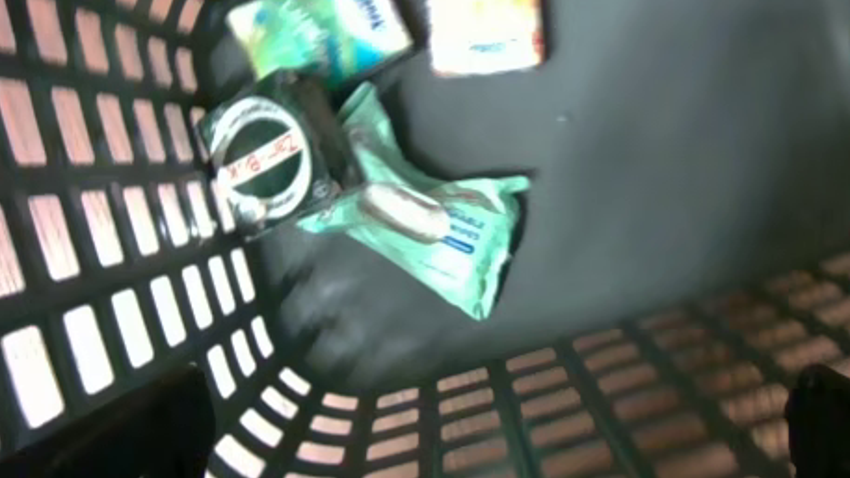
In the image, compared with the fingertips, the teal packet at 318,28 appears higher.
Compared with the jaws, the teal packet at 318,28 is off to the left.
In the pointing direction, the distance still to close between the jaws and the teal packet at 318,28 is 22 cm.
